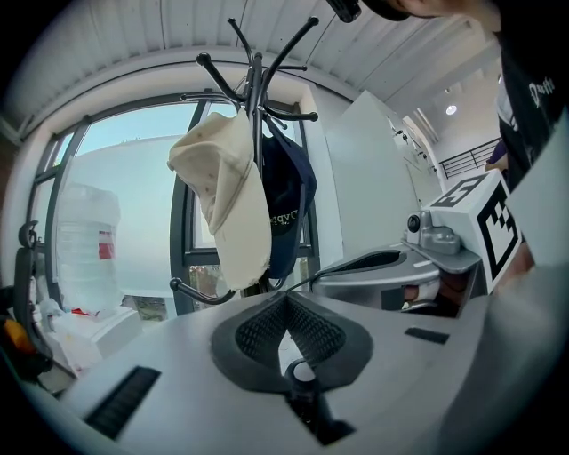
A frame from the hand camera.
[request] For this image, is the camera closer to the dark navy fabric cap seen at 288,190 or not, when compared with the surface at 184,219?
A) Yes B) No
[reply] A
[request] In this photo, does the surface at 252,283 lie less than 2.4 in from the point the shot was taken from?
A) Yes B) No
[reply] B
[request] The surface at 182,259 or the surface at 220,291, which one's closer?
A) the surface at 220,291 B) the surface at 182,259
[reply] B
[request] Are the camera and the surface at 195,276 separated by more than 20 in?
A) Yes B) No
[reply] A
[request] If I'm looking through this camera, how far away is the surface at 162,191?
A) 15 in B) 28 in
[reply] B
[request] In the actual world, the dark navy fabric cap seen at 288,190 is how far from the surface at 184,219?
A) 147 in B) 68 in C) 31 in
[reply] C
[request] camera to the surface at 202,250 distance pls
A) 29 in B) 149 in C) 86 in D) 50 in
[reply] A
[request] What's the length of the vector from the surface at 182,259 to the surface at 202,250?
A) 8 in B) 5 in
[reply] B
